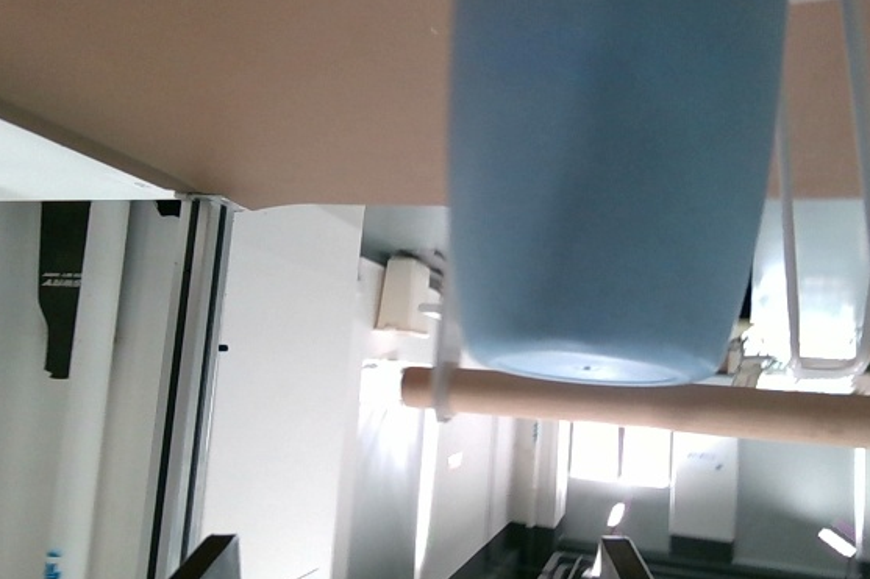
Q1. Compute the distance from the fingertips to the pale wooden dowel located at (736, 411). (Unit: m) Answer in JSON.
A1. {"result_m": 0.091}

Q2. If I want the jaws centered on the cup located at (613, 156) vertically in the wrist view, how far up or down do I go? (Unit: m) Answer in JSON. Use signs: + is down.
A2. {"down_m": -0.097}

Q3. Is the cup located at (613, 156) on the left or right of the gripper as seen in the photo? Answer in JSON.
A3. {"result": "right"}

